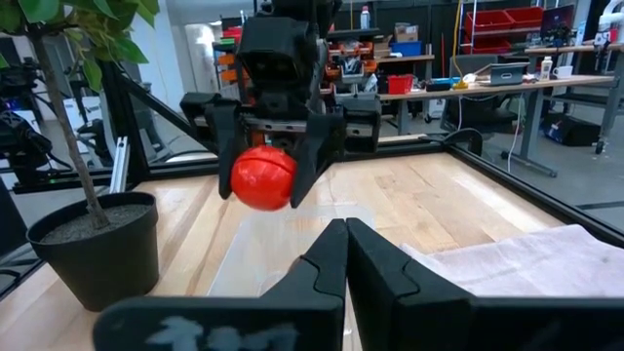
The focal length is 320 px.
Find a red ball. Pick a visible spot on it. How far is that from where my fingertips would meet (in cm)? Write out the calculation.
Where the fingertips would meet: at (344, 230), depth ≈ 10.9 cm
Red ball: at (265, 167), depth ≈ 24.1 cm
Ahead = object depth - fingertip depth = 24.1 - 10.9 = 13.2 cm
Right of the fingertips ≈ -4.7 cm
Down from the fingertips ≈ -2.6 cm
Distance = √(ahead² + right² + down²) = √(13.2² + (-4.7)² + (-2.6)²) = 14.3 cm
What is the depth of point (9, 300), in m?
0.370
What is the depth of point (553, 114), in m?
3.441
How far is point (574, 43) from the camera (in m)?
3.262
